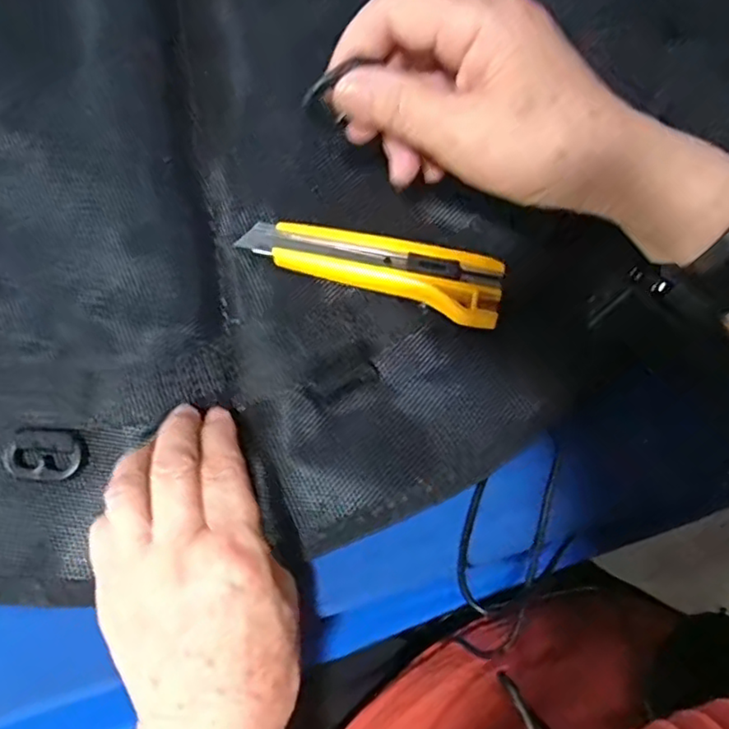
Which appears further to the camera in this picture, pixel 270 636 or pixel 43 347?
pixel 43 347

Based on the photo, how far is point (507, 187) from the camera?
276 millimetres

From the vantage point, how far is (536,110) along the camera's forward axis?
25.4cm

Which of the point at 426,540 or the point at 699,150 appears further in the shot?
the point at 426,540

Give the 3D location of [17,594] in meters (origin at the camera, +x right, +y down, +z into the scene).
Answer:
(-0.175, 0.116, 0.326)

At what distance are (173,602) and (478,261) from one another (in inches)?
8.89

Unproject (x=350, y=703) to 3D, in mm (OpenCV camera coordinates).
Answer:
(-8, 204, 388)

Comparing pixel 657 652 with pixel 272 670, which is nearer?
pixel 272 670

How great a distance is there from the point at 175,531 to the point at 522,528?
0.18 metres

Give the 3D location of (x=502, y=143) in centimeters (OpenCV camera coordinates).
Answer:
(5.6, -9.0, 26.2)

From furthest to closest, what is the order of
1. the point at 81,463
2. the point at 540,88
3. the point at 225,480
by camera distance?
the point at 81,463
the point at 225,480
the point at 540,88

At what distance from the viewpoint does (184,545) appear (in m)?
0.27

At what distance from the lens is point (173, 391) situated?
0.35m

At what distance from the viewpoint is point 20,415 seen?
0.34m

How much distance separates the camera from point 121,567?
10.97 inches

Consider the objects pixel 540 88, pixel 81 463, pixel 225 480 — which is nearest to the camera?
pixel 540 88

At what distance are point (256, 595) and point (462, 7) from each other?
25.0 centimetres

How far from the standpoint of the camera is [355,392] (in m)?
0.35

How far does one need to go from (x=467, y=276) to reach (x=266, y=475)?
15.4 cm

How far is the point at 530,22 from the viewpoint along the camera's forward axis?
0.25 m

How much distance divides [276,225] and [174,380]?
0.10 meters

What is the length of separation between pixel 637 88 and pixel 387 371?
0.41 meters

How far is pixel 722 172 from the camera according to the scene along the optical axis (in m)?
0.26
